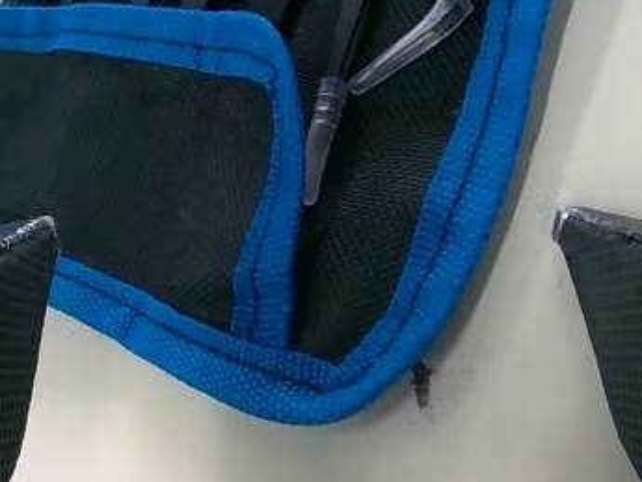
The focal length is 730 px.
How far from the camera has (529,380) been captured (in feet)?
0.36

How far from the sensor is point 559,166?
0.11m

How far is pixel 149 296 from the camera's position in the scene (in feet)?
0.45

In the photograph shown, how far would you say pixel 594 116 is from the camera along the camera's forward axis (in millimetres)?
112

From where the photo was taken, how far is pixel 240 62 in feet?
0.46

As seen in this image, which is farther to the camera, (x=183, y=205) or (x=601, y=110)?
(x=183, y=205)

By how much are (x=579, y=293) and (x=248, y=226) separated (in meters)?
0.06

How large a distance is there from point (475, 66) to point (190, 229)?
0.06 metres

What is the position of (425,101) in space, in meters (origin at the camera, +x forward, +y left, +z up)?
(0.120, -0.017, 0.023)

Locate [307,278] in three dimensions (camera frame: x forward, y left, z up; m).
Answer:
(0.121, 0.002, -0.006)

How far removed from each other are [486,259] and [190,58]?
7.6cm

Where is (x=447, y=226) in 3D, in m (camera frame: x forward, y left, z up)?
(0.112, -0.019, 0.002)

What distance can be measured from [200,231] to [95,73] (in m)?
0.06

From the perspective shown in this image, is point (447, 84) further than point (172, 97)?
No

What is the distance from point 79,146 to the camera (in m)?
0.17

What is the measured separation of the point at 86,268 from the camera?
5.96 inches

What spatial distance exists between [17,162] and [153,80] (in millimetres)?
45

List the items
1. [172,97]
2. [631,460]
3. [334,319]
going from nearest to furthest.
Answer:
[631,460], [334,319], [172,97]

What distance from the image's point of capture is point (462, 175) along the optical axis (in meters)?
0.11

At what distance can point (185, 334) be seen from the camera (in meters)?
0.13

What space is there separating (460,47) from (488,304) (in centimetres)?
4.1

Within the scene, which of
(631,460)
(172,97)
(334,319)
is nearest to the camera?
(631,460)

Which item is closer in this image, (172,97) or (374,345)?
(374,345)
